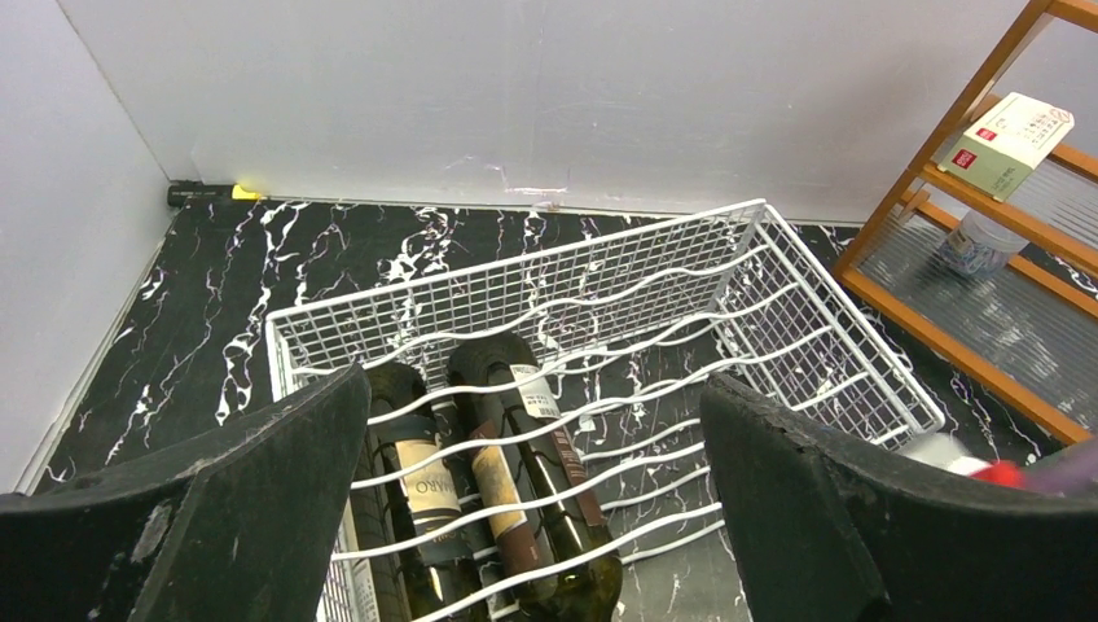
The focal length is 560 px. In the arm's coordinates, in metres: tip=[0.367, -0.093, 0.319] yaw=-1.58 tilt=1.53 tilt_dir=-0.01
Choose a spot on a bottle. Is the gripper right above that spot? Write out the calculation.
Bottle: at (531, 469)
Going straight down, the gripper lands at: (501, 600)
Gap right in the picture: about 0.015 m
Gap up in the picture: about 0.066 m
Picture right, in the arm's axes = (cos(yaw), sin(yaw)) = (cos(-1.58), sin(-1.58)) = (-0.009, -1.000)
Picture up, in the arm's axes = (-sin(yaw), cos(yaw)) = (1.000, -0.009)
Move = gap right * picture right + gap up * picture up = 0.015 * (-0.009, -1.000) + 0.066 * (1.000, -0.009) = (0.066, -0.016) m
New position = tip + move = (0.367, -0.093) + (0.066, -0.016) = (0.433, -0.109) m
Distance to move = sqrt(0.066^2 + (-0.016)^2) = 0.068 m
Lined up (within 0.02 m)? 0.068 >= 0.02, so no
